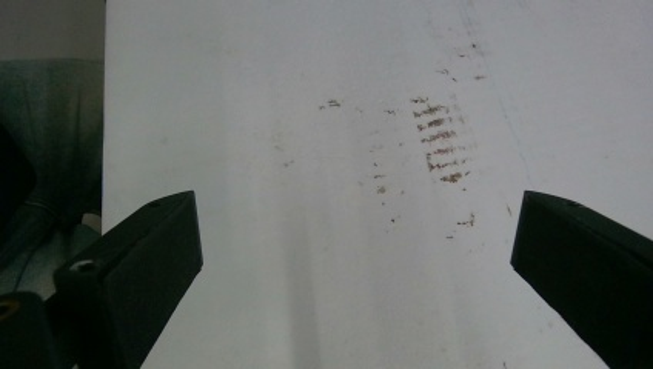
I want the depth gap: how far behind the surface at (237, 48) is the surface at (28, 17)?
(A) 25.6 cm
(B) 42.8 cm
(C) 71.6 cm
C

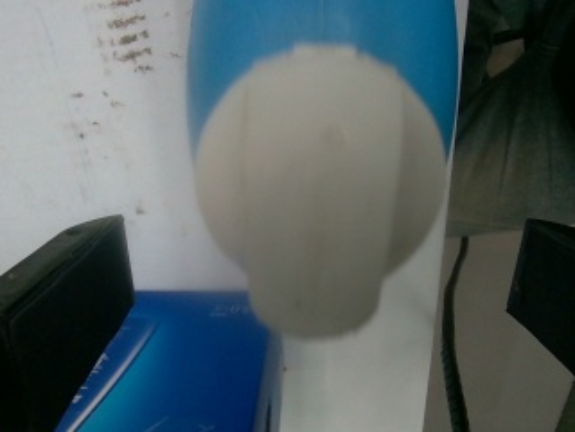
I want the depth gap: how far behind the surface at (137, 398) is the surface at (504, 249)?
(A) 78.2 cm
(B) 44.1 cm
A

